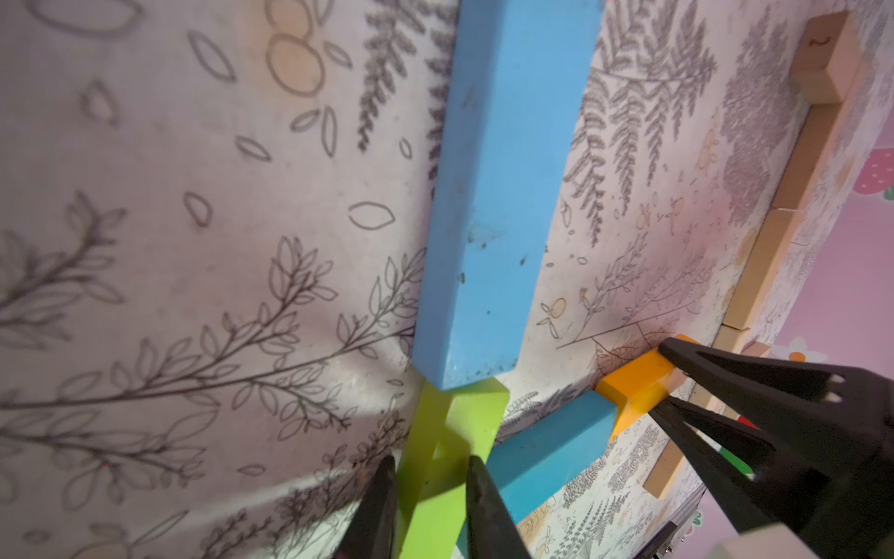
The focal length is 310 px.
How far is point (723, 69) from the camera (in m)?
0.130
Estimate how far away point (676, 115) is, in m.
0.120
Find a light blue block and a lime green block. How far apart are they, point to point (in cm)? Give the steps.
Light blue block: at (503, 194), depth ≈ 6.7 cm
Lime green block: at (454, 420), depth ≈ 8.3 cm
Offset across the image ≈ 5.3 cm
Depth offset = 8.3 − 6.7 = 1.6 cm
Distance = √(offset across the image² + depth offset²) = √(5.3² + 1.6²) = 5.5 cm
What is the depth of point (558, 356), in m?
0.128
